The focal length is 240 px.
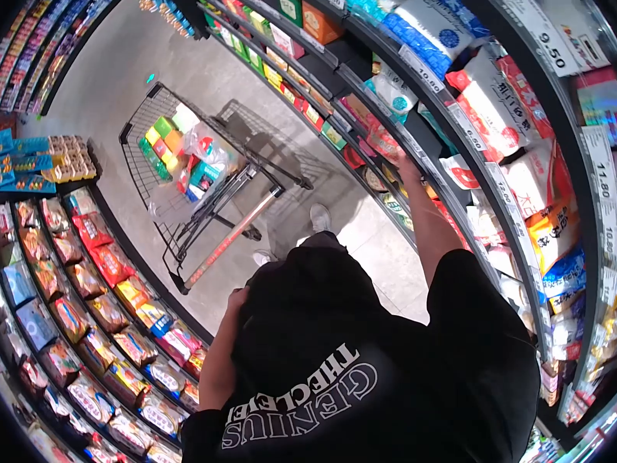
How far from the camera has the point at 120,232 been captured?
56.85 inches

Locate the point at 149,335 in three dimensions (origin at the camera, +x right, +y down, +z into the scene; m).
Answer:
(-1.093, 0.731, 1.246)

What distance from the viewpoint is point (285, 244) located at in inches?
59.53

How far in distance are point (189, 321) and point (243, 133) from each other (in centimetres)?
139.2

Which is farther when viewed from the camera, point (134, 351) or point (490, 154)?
point (134, 351)

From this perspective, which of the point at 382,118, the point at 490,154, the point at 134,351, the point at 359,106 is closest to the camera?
the point at 490,154

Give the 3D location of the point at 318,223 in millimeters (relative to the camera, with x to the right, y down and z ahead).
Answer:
(57, -44, 1359)

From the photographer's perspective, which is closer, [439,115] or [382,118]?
[439,115]

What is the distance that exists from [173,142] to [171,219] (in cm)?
33.1

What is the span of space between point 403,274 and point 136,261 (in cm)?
194.3

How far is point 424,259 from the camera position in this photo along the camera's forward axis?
46.0cm

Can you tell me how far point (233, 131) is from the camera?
1311mm

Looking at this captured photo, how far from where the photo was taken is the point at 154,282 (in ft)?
4.939

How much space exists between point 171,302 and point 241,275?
64.7 cm

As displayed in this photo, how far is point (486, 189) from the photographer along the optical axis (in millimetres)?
336

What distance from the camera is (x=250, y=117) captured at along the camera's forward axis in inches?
53.19

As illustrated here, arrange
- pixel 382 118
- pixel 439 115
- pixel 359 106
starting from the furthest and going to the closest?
1. pixel 359 106
2. pixel 382 118
3. pixel 439 115

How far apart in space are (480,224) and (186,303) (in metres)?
1.810

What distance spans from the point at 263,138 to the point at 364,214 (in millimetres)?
809

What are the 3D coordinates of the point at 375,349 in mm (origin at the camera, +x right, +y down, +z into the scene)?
(74, 135, 236)

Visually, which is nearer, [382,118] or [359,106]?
[382,118]

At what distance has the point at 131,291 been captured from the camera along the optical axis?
1.265 meters

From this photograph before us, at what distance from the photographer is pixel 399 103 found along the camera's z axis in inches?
17.75
